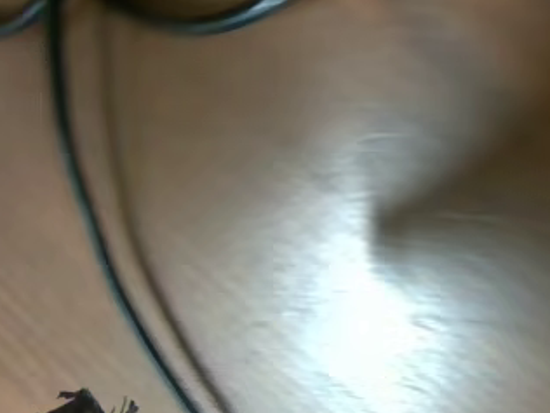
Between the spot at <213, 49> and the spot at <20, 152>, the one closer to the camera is the spot at <213, 49>.
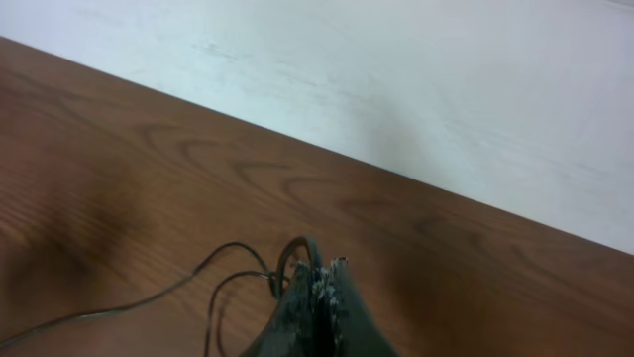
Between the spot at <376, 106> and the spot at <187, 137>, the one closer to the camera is the spot at <376, 106>.
